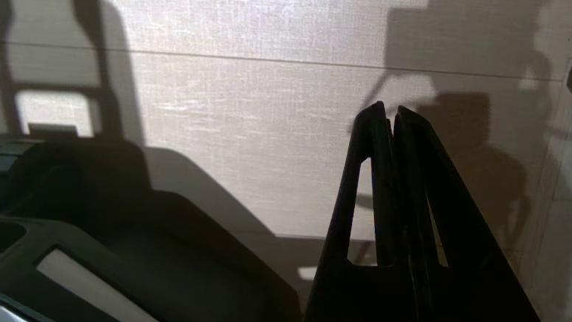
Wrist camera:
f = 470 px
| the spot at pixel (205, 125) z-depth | 49.6 cm. |
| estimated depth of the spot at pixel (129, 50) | 47.5 cm. |
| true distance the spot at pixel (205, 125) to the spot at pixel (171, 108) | 3.7 cm. |
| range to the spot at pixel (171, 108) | 49.4 cm. |
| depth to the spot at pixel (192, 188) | 53.0 cm. |
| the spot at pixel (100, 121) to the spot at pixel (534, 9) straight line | 43.8 cm. |
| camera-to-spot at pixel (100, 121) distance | 51.2 cm. |
